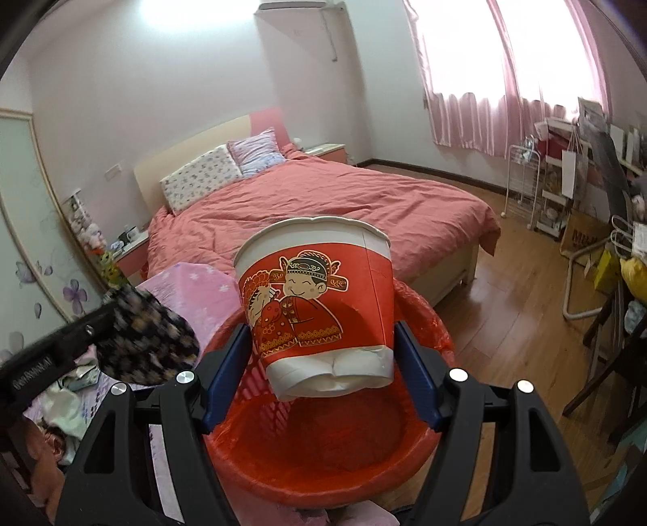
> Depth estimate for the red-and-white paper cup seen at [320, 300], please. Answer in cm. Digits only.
9.9
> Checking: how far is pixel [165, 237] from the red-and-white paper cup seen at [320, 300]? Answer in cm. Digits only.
158.5
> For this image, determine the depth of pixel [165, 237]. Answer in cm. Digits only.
132.8
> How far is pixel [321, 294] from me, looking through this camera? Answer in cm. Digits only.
10.0
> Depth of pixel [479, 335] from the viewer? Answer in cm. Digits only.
87.3
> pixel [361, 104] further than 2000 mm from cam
yes
